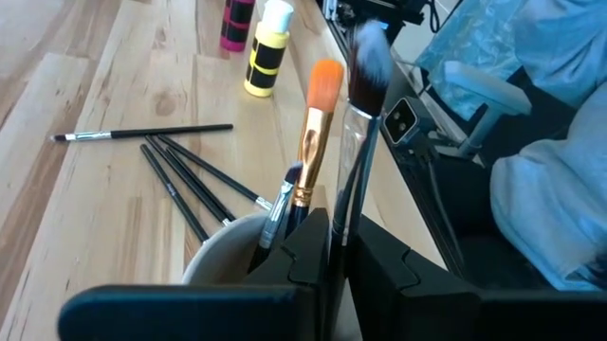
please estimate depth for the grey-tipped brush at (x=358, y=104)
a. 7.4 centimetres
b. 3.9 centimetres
a
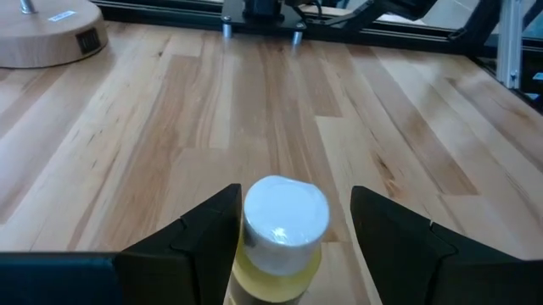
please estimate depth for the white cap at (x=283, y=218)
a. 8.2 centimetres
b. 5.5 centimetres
a
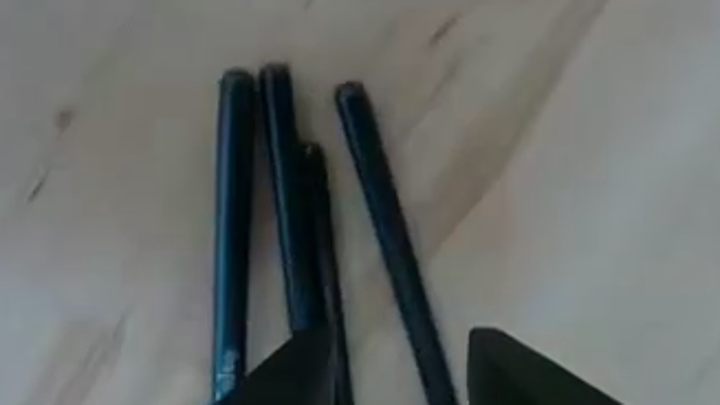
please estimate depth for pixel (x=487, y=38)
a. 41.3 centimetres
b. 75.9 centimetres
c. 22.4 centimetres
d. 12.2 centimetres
d
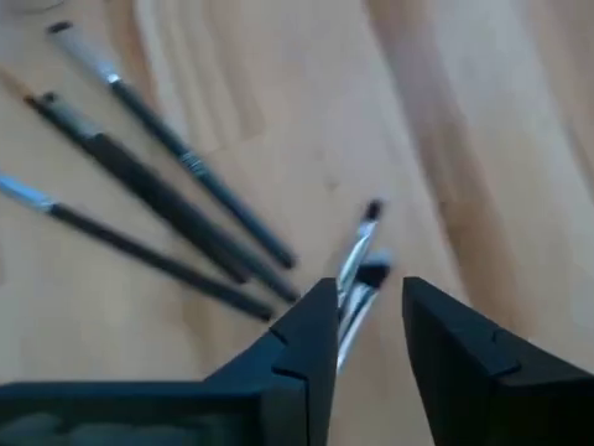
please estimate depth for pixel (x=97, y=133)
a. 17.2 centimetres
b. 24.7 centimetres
a
